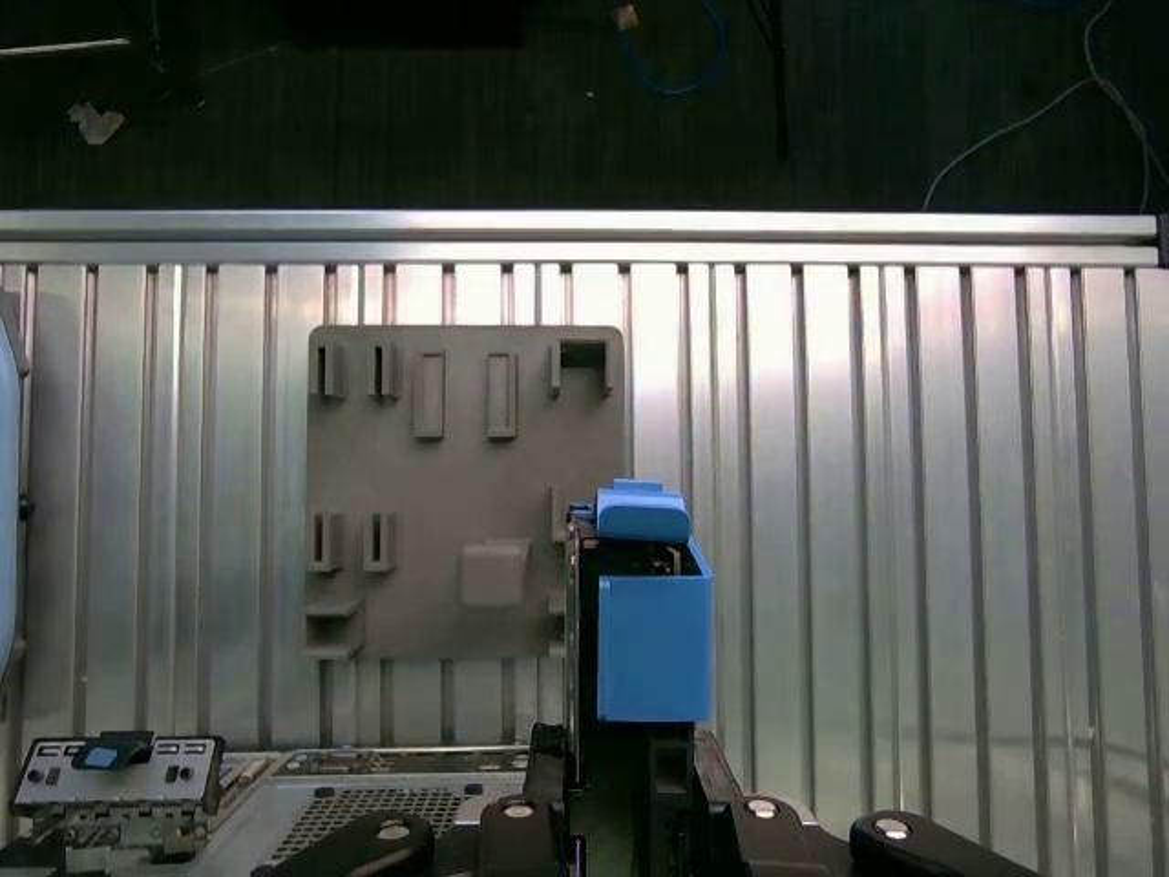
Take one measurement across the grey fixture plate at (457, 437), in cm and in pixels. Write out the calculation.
Real span ≈ 21.3 cm
Opposite edges: (464, 655), (467, 327)
Span in the image = √((467 − 464)² + (655 − 327)²) = 328 px
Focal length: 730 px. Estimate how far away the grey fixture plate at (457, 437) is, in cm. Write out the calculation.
Depth = focal length × real span ÷ span in the image = 730 × 21.3 ÷ 328 = 47.4 cm
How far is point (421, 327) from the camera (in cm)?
47.3
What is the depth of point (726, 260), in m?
0.49
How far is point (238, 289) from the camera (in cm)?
47.7
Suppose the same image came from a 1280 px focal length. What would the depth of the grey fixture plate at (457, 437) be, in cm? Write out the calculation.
Depth = focal length × real span ÷ span in the image = 1280 × 21.3 ÷ 328 = 83.1 cm
